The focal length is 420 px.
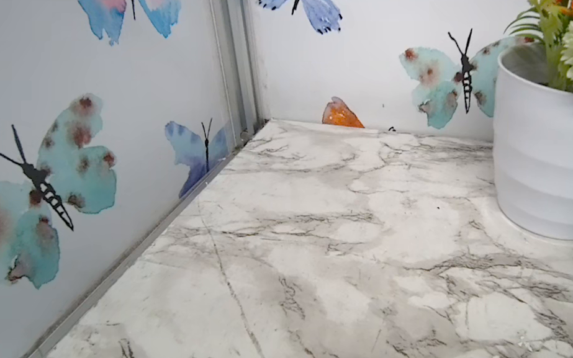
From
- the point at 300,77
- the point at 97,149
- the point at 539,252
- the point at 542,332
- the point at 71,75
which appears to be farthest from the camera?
the point at 300,77

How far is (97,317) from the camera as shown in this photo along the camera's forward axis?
0.290 meters

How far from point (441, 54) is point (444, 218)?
0.208 metres

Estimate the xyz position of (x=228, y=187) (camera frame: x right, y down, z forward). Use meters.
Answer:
(-0.050, 0.009, 0.411)

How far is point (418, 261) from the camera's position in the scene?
0.297 m

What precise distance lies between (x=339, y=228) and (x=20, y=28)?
264mm

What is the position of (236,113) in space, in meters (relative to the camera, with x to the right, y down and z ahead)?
(-0.057, -0.076, 0.556)

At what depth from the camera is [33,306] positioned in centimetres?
34.9

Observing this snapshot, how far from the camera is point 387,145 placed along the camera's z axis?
45.2 cm

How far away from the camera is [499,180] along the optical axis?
32.0 cm

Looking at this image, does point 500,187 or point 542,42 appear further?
point 500,187

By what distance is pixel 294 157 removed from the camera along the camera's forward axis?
0.446 metres

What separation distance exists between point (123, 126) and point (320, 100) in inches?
9.28

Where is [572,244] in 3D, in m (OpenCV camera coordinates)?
(0.223, 0.048, 0.291)

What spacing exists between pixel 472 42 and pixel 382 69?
105 millimetres

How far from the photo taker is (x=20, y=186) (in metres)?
0.338

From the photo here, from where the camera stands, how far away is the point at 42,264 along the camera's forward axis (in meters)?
0.355

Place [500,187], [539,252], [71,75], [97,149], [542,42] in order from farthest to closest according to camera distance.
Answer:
[97,149], [71,75], [500,187], [539,252], [542,42]

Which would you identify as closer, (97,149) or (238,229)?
(238,229)

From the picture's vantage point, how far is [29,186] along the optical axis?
1.125ft

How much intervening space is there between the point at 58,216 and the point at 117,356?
146mm

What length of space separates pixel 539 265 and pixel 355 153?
21.6cm

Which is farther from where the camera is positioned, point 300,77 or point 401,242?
point 300,77
